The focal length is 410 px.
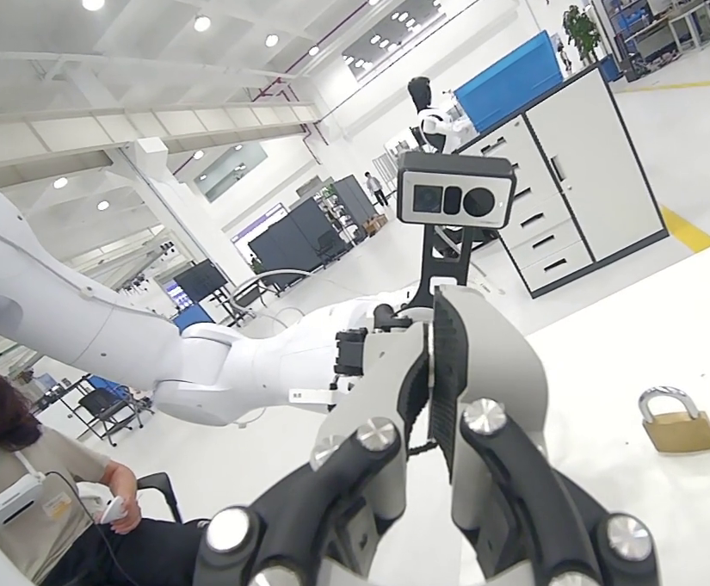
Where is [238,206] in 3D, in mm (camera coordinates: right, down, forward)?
(-1862, -1473, 7239)

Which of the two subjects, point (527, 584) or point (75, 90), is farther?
point (75, 90)

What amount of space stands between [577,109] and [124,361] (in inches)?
76.47

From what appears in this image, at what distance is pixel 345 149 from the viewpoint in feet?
23.57

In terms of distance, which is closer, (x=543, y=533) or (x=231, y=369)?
(x=543, y=533)

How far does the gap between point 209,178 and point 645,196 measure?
6634 millimetres

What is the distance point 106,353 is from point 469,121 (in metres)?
2.10

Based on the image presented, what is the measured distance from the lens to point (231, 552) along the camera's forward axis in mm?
74

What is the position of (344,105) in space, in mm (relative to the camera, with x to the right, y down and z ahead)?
(-103, -3145, 7055)

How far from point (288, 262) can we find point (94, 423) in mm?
3476

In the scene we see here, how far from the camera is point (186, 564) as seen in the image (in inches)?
43.21

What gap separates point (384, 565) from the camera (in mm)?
1295

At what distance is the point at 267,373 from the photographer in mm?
462

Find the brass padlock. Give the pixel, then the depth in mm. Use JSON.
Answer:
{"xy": [676, 425], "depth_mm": 261}

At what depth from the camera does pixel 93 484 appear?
111.3 centimetres

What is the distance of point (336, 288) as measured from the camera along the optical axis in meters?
5.20

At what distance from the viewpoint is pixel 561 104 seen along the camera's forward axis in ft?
5.61

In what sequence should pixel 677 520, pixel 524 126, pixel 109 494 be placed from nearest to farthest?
pixel 677 520 < pixel 109 494 < pixel 524 126
